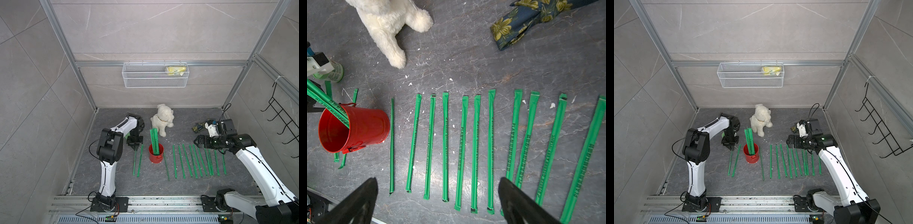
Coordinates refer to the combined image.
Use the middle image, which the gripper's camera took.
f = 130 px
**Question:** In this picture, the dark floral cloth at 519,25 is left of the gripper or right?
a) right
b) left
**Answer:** a) right

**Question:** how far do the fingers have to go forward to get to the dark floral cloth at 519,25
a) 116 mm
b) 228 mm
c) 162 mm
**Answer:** b) 228 mm

